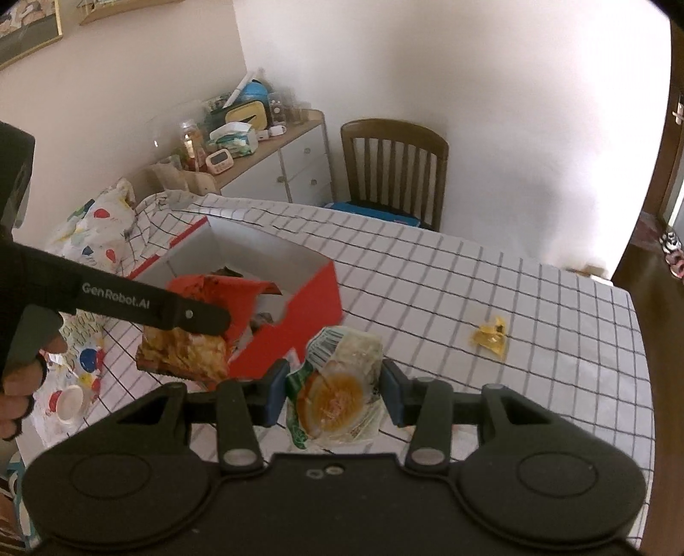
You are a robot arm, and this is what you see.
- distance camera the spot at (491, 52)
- 67.3 cm
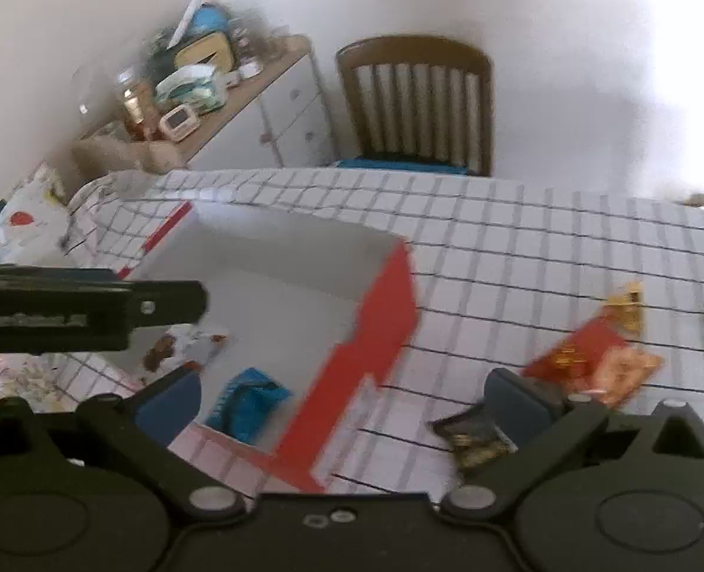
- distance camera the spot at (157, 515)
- 5.1 cm
